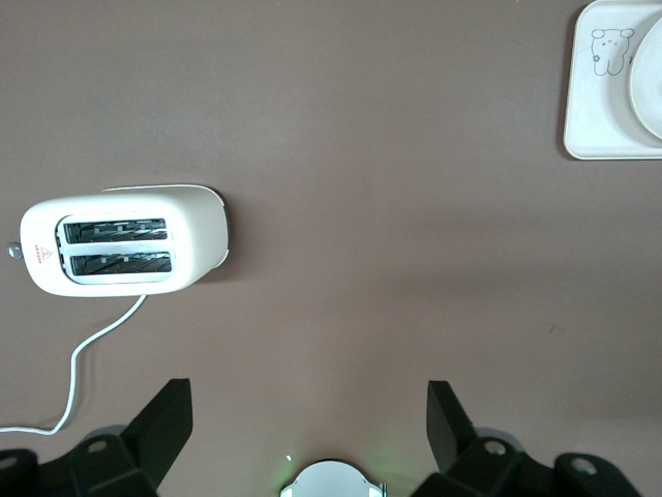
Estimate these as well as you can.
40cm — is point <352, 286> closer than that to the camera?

No.

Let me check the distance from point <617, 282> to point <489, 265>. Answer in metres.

0.216m.

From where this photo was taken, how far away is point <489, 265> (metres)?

0.656m.

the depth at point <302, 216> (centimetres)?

64.3cm.

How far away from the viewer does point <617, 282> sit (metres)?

0.660m.

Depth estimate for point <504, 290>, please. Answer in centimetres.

66.5cm.

